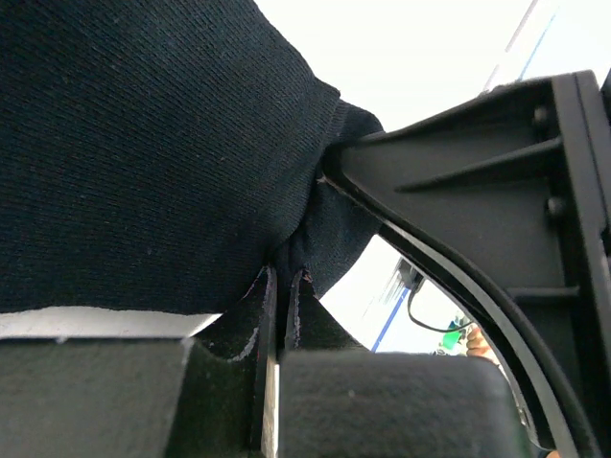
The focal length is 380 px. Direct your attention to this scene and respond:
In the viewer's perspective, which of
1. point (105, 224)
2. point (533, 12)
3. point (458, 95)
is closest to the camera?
point (105, 224)

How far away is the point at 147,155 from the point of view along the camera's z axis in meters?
0.09

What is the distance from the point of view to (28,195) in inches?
2.98

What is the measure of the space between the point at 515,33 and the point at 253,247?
337 millimetres

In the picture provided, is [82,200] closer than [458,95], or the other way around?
[82,200]

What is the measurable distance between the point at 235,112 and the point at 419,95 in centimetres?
14.2

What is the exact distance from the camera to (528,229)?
10.8 cm

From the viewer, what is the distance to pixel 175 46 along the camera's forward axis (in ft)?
0.28

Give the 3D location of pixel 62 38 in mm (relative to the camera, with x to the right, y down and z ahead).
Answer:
(-45, -36, 69)

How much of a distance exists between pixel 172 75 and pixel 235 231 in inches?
2.12

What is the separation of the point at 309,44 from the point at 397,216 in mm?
64

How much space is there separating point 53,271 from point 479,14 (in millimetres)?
276

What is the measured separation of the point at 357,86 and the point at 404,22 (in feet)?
0.14

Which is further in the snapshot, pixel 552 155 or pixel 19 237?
pixel 552 155

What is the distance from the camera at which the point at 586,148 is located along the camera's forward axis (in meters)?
0.10

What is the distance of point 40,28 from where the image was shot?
66mm

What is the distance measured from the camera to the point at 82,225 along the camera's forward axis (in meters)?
0.09

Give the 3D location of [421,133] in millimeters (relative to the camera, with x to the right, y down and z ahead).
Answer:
(41, -34, 134)

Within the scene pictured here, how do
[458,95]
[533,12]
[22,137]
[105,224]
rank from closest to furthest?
[22,137], [105,224], [458,95], [533,12]

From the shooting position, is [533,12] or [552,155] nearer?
[552,155]

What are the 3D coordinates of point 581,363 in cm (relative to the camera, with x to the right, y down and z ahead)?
(6.4, 3.1, 8.6)

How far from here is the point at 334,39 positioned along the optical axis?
134 millimetres

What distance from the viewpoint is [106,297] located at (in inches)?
3.93
